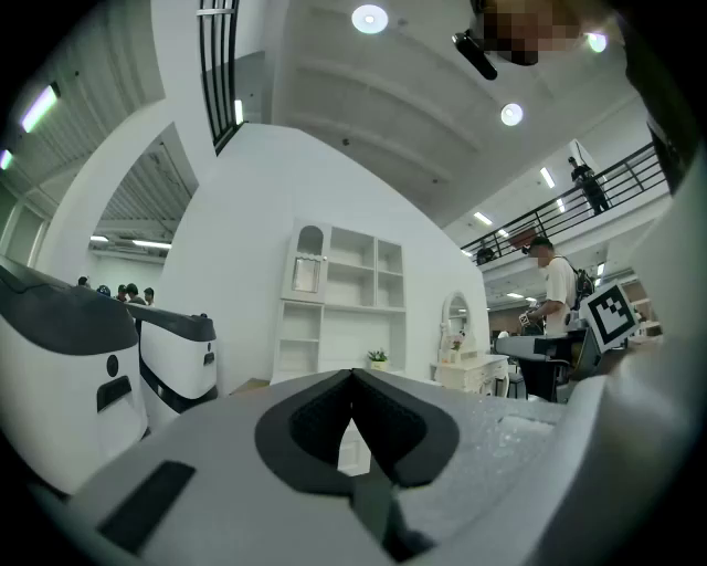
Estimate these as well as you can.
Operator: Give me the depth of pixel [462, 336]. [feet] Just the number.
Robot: 5.0
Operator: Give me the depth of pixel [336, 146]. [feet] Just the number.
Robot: 12.5
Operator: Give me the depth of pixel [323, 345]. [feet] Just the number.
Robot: 4.3
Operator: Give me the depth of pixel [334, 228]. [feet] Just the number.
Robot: 4.5
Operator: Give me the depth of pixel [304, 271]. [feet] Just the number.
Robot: 3.8
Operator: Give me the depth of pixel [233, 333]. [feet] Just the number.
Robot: 3.6
